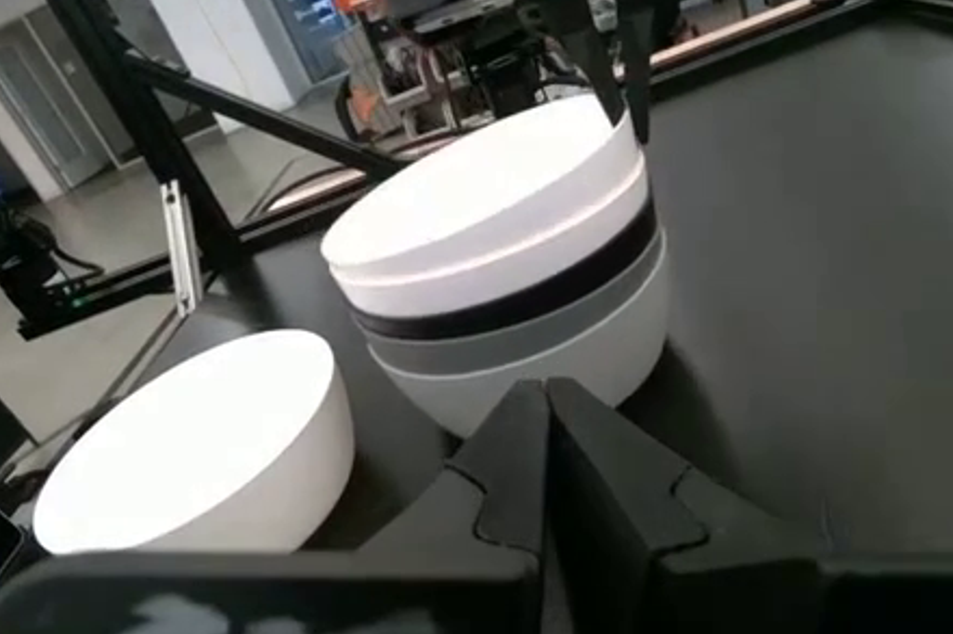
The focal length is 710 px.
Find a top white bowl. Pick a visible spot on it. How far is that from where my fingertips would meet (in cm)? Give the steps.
Where the fingertips would meet: at (541, 408), depth ~ 10.9 cm
Top white bowl: at (516, 152), depth ~ 34.3 cm
Ahead = object depth - fingertip depth = 34.3 - 10.9 = 23.4 cm
Right of the fingertips ~ 1.0 cm
Down from the fingertips ~ -8.5 cm
Distance = sqrt(ahead**2 + right**2 + down**2) = sqrt(23.4**2 + 1.0**2 + (-8.5)**2) = 24.9 cm
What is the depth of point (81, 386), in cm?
296.6
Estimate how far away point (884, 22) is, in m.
0.636
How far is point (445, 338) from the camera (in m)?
0.280
